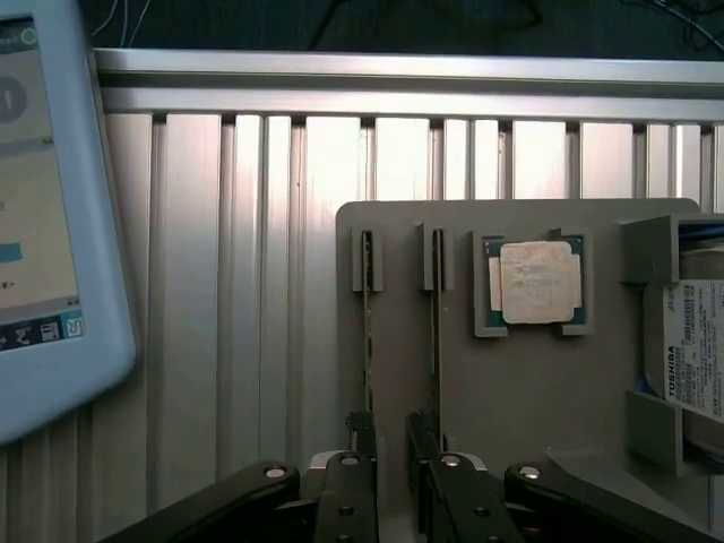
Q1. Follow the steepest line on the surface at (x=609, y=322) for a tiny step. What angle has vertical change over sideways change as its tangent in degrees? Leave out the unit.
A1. 1

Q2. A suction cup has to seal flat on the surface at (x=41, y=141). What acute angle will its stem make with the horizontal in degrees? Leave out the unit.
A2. 86

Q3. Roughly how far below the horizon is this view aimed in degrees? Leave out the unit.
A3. 88

